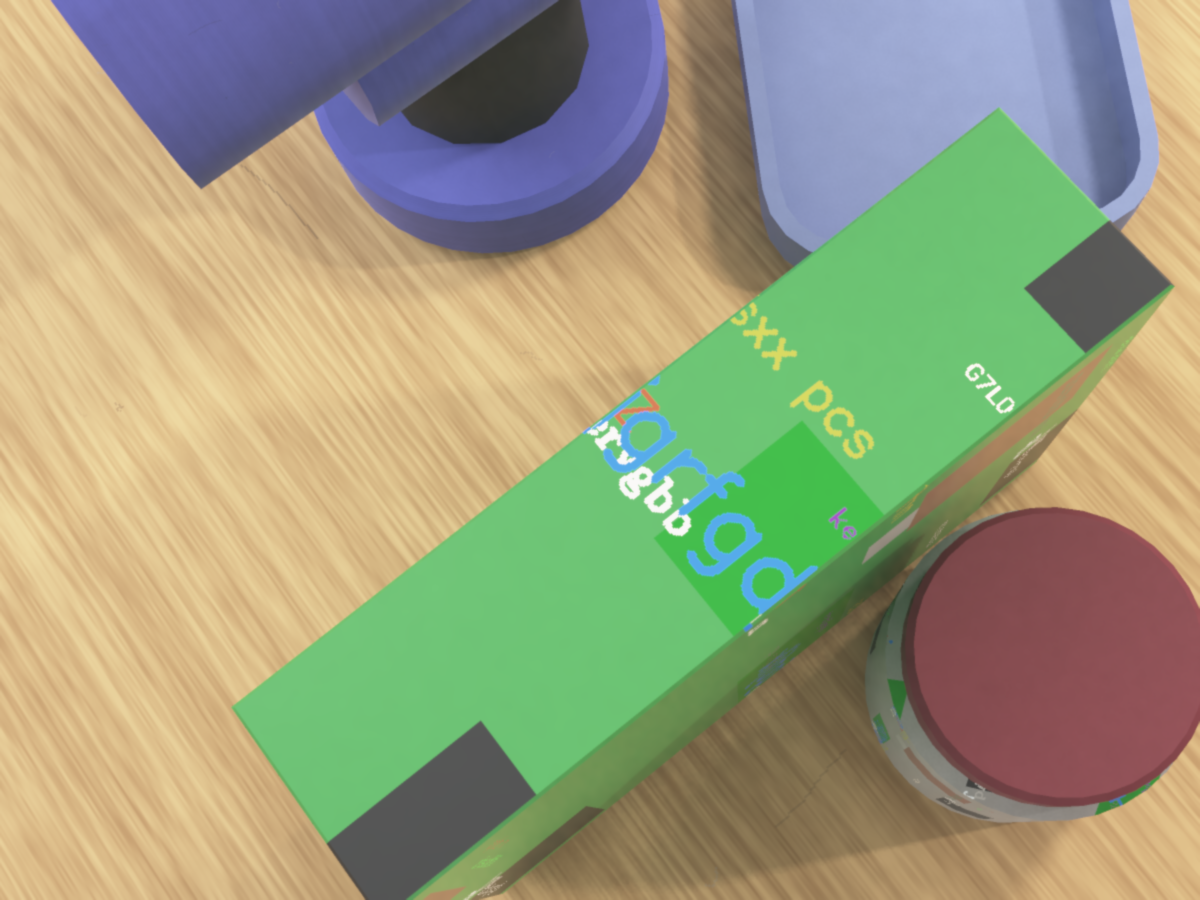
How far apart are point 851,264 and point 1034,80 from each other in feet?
0.711

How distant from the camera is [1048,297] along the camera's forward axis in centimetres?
32.6

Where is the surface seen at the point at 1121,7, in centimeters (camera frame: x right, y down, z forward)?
(17.1, -14.5, 49.3)

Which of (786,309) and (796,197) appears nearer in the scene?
(786,309)

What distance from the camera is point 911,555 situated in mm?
449

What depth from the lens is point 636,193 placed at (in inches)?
20.31

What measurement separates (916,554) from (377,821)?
0.210 metres

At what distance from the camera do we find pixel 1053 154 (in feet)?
1.648

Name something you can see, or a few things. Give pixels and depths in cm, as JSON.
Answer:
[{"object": "jar", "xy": [1037, 668], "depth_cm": 37.2}]

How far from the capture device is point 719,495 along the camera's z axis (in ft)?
1.056

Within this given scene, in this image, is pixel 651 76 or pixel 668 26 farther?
pixel 668 26

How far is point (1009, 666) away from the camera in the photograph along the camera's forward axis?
373 mm

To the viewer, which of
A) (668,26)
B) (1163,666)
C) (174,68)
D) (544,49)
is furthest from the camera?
(668,26)

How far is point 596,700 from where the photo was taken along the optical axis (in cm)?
31.3

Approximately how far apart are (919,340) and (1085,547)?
89mm

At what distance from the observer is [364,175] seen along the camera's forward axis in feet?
1.608

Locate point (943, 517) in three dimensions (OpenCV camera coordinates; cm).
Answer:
(9.4, 1.9, 41.4)

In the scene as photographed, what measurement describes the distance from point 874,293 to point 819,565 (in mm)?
62
